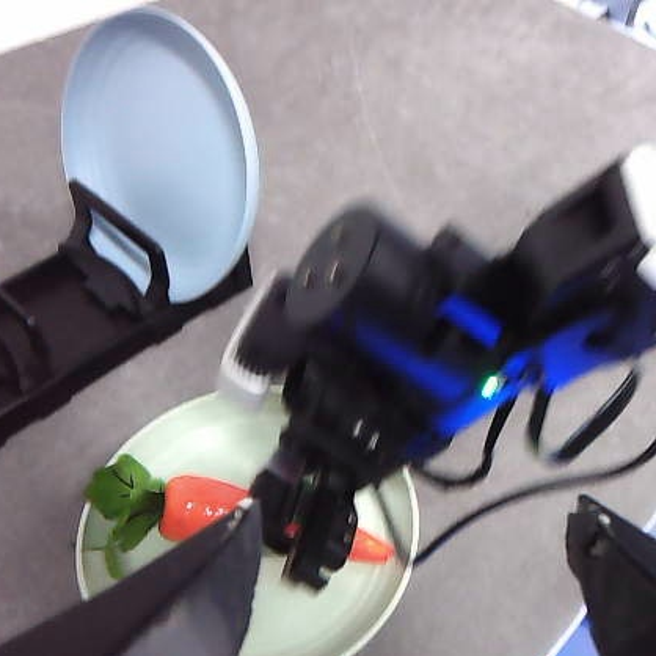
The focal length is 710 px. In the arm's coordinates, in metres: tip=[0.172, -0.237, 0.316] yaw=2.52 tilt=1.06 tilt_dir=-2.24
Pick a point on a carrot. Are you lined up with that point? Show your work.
Carrot: pixel (195, 506)
Spot straight below the gripper: below the picture
Error right in the picture ≈ -0.109 m
Error up in the picture ≈ 0.147 m
Picture right, in the arm's axes = (cos(yaw), sin(yaw)) = (cos(2.52), sin(2.52)) = (-0.813, 0.582)
Picture up, in the arm's axes = (-sin(yaw), cos(yaw)) = (-0.582, -0.813)
Move = error right · picture right + error up · picture up = -0.109 · (-0.813, 0.582) + 0.147 · (-0.582, -0.813) = (0.003, -0.183) m
Target = tip + move = (0.172, -0.237) + (0.003, -0.183) = (0.175, -0.420) m
Length of the move = √(0.003² + (-0.183)²) = 0.183 m
Lined up (within 0.02 m)? 0.183 ≥ 0.02, so no
